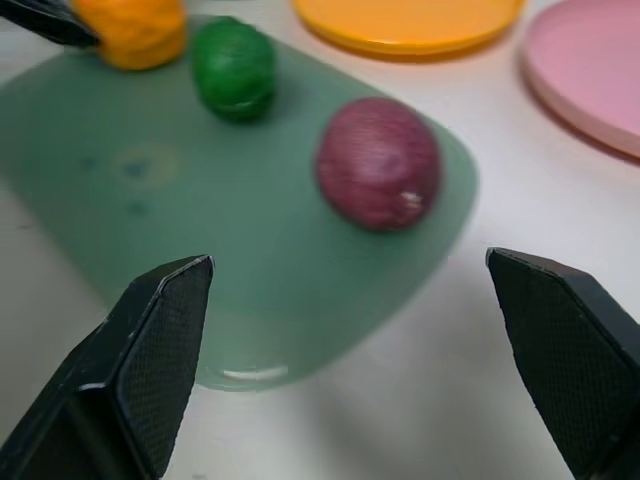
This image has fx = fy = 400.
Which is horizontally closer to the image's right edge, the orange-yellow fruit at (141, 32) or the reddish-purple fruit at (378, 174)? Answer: The reddish-purple fruit
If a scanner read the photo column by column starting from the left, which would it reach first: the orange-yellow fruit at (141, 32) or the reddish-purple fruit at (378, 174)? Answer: The orange-yellow fruit
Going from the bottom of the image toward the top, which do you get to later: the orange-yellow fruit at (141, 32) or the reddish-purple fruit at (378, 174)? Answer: The orange-yellow fruit
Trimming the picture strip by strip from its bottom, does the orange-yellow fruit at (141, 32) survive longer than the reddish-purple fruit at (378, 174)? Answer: Yes
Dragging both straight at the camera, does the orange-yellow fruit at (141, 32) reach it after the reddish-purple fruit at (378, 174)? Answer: Yes
